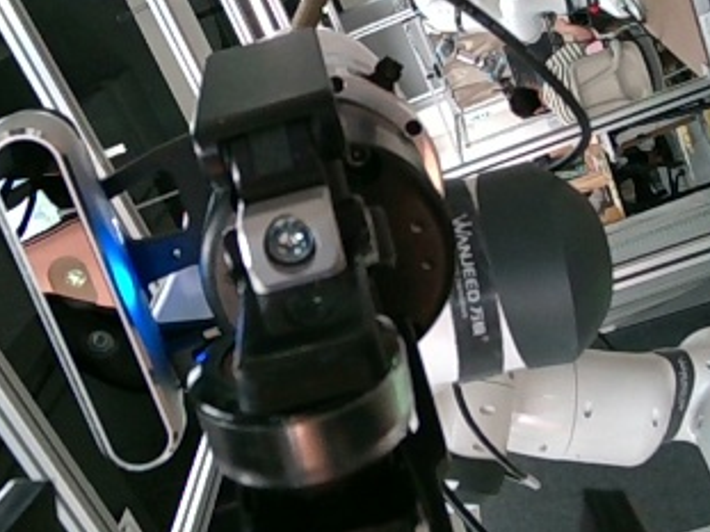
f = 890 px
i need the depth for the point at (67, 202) 31.5 cm
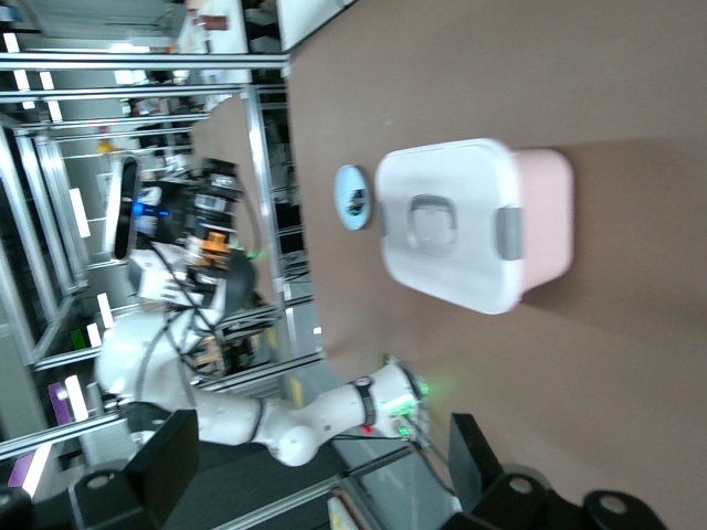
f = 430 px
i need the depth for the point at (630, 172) 53.0 cm
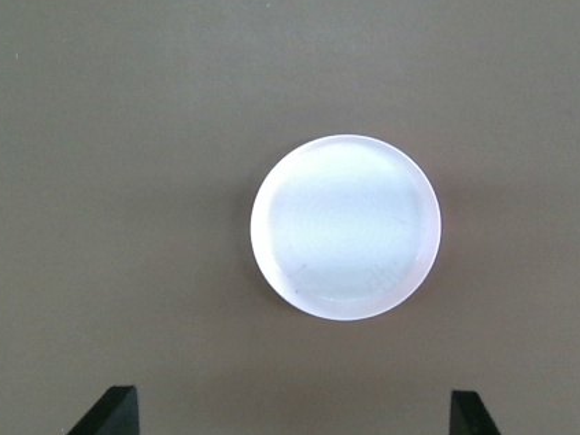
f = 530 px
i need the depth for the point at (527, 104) 49.2 cm
